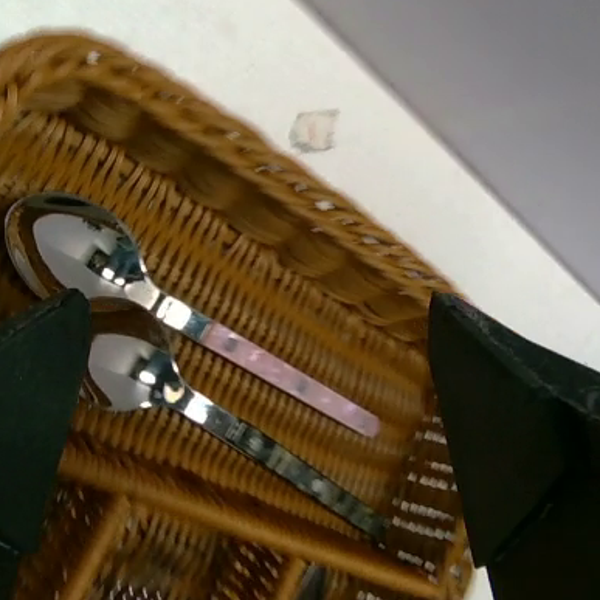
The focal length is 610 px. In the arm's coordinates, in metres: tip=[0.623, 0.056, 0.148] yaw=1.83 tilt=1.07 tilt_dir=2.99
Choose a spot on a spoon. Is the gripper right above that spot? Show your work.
Spoon: pixel (67, 242)
Where the gripper would land: (113, 292)
Error right in the picture ≈ -0.019 m
Error up in the picture ≈ 0.018 m
Picture right, in the arm's axes = (cos(yaw), sin(yaw)) = (cos(1.83), sin(1.83)) = (-0.256, 0.967)
Picture up, in the arm's axes = (-sin(yaw), cos(yaw)) = (-0.967, -0.256)
Move = error right · picture right + error up · picture up = -0.019 · (-0.256, 0.967) + 0.018 · (-0.967, -0.256) = (-0.013, -0.023) m
New position = tip + move = (0.623, 0.056) + (-0.013, -0.023) = (0.610, 0.033) m
Distance to move = √((-0.013)² + (-0.023)²) = 0.026 m
Lined up (within 0.02 m)? 0.026 ≥ 0.02, so no
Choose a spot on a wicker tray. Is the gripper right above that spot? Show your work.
Wicker tray: pixel (247, 237)
Where the gripper would land: (113, 292)
Error right in the picture ≈ 0.068 m
Error up in the picture ≈ 0.023 m
Picture right, in the arm's axes = (cos(yaw), sin(yaw)) = (cos(1.83), sin(1.83)) = (-0.256, 0.967)
Picture up, in the arm's axes = (-sin(yaw), cos(yaw)) = (-0.967, -0.256)
Move = error right · picture right + error up · picture up = 0.068 · (-0.256, 0.967) + 0.023 · (-0.967, -0.256) = (-0.040, 0.060) m
New position = tip + move = (0.623, 0.056) + (-0.040, 0.060) = (0.583, 0.116) m
Distance to move = √((-0.040)² + 0.060²) = 0.072 m
Lined up (within 0.02 m)? 0.072 ≥ 0.02, so no
